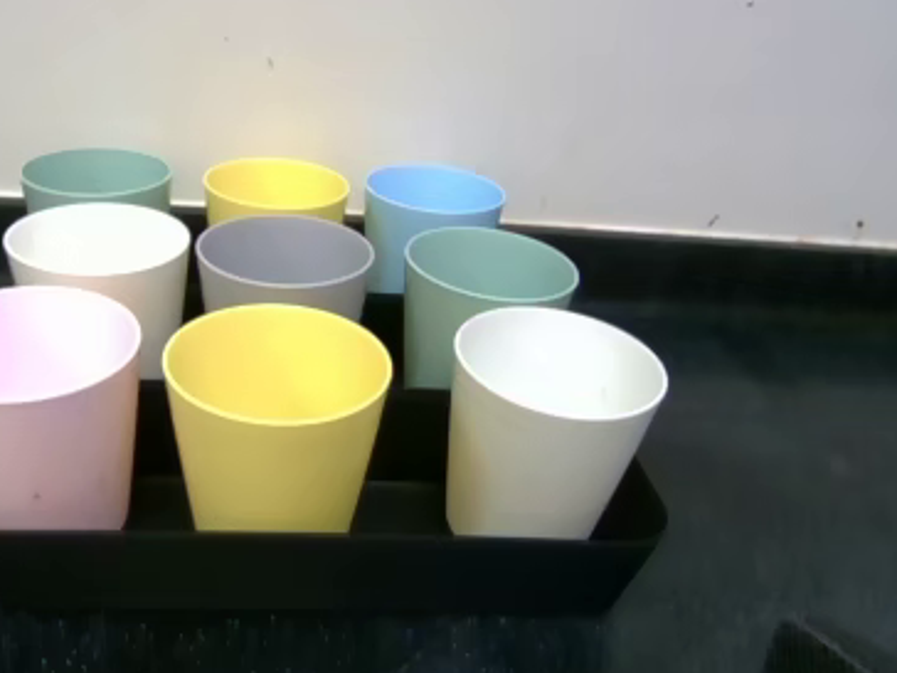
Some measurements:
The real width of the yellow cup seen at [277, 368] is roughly 6 cm.
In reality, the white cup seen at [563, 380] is 6 cm wide.
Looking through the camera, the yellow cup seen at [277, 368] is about 30 cm away.
